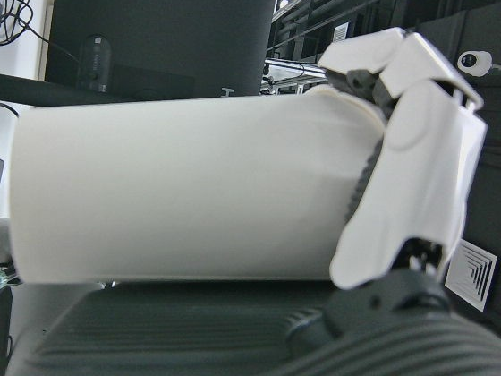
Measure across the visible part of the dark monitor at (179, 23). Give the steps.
Physical span: about 31.5 cm
Edges: (52, 23), (269, 23)
Span in the image = 269 - 52 = 217 px
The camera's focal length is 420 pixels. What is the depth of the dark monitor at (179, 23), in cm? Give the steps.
Distance = focal length * physical span / span in the image = 420 * 31.5 / 217 = 61.0 cm
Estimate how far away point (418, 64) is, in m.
0.088
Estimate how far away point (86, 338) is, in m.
0.081
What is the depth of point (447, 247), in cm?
7.9
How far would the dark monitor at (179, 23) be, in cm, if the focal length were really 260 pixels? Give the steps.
Distance = focal length * physical span / span in the image = 260 * 31.5 / 217 = 37.7 cm
